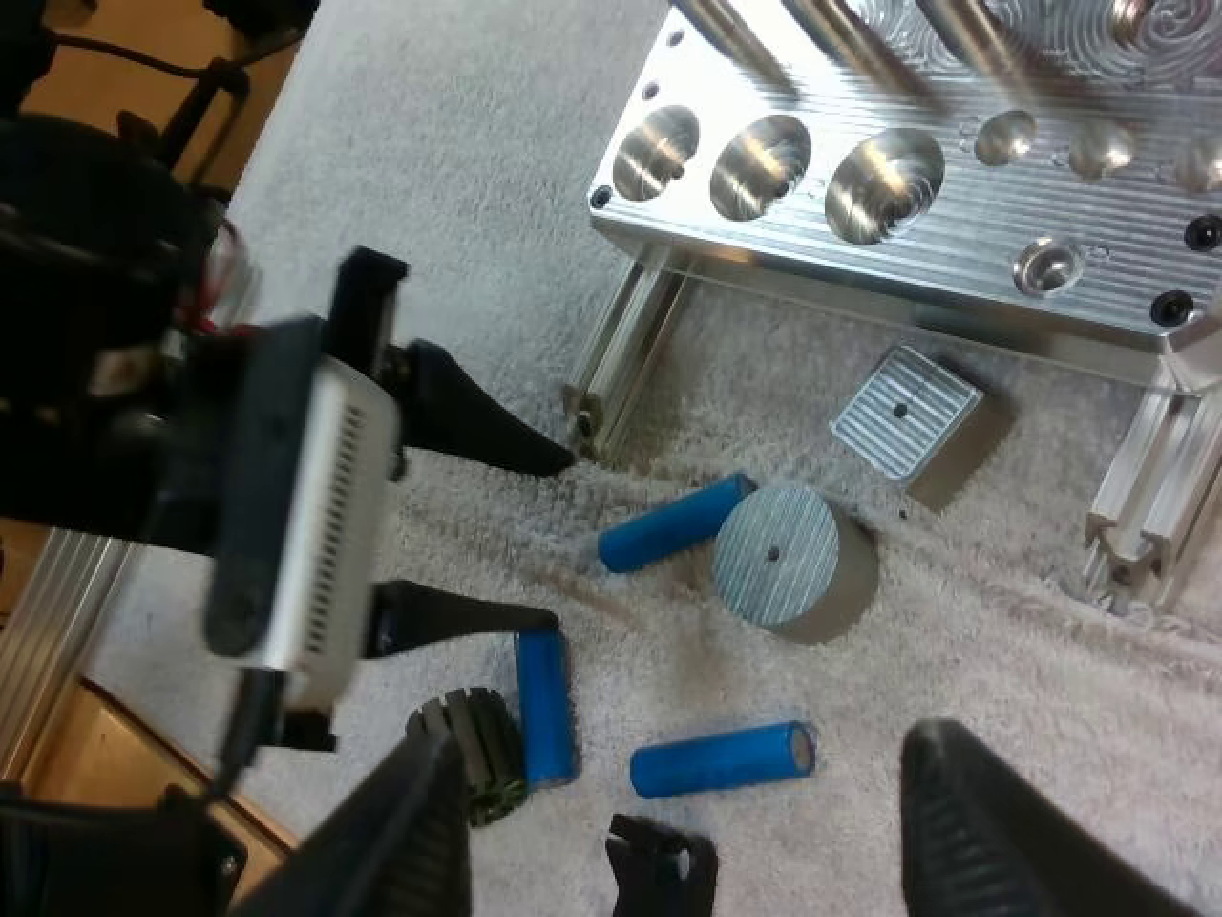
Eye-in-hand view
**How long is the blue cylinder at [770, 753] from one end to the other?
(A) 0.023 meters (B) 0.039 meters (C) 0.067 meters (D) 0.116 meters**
C

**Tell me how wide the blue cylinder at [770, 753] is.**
0.018 meters

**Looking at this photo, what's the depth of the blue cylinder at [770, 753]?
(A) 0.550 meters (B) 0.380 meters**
B

